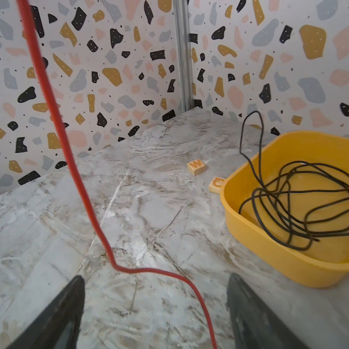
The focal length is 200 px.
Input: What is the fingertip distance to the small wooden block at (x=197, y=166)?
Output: 34.0 centimeters
